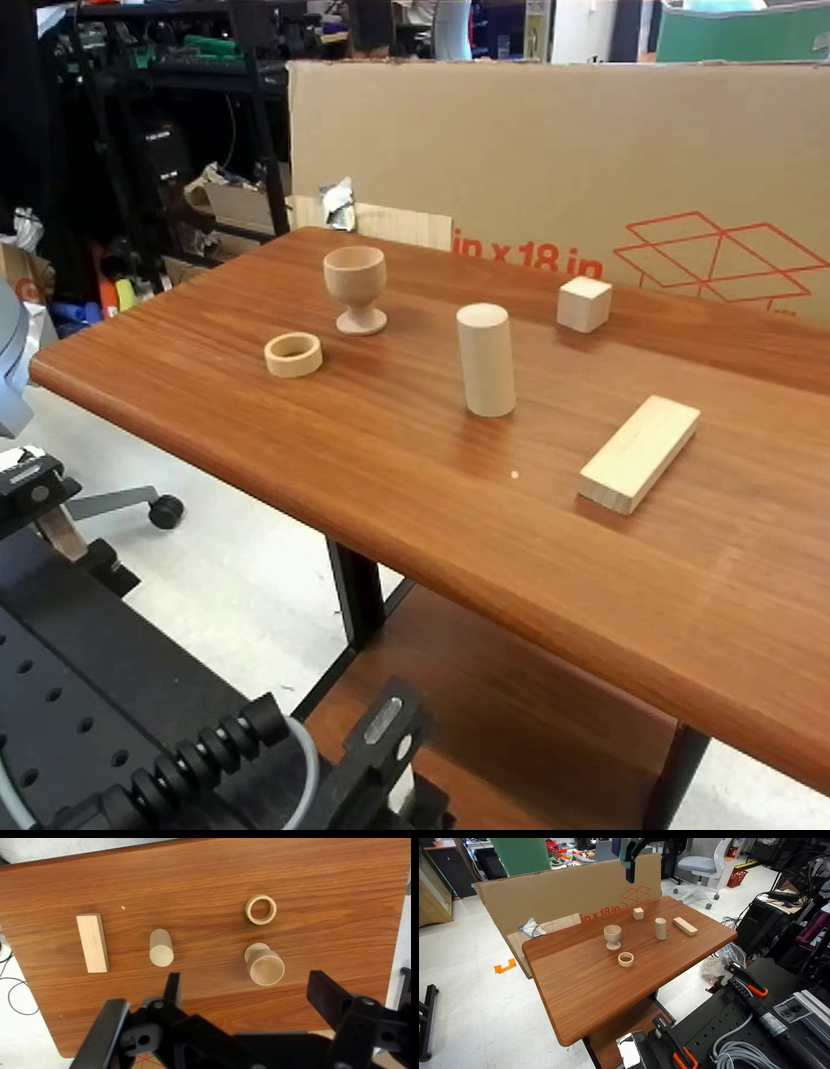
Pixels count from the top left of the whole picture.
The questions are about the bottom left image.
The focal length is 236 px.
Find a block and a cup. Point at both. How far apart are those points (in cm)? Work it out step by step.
Block: at (92, 943), depth ~ 35.5 cm
Cup: at (266, 969), depth ~ 34.0 cm
Difference across the image ~ 26.1 cm
Depth difference = 35.5 - 34.0 = 1.5 cm
Straight-line distance = sqrt(difference across the image**2 + depth difference**2) = sqrt(26.1**2 + 1.5**2) = 26.1 cm
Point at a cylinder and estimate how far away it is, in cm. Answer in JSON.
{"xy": [161, 948], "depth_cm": 31.0}
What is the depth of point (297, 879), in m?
0.343
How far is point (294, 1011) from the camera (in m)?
0.437
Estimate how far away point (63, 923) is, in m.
0.363
